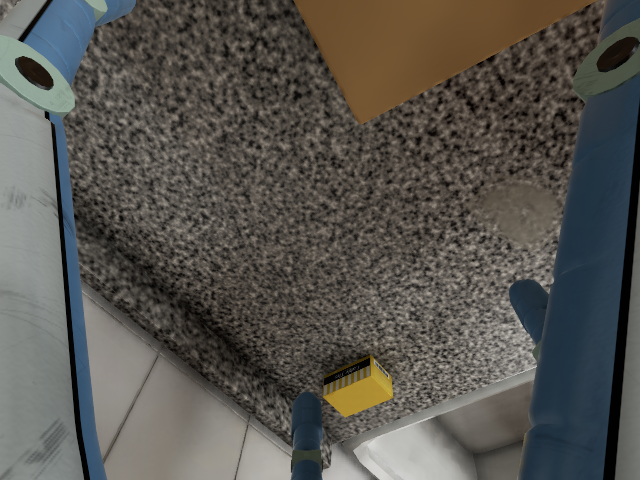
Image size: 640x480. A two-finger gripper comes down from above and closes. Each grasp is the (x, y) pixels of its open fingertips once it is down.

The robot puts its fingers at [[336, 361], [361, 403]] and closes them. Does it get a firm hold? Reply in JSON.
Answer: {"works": true}

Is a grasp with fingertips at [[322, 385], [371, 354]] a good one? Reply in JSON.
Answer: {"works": true}

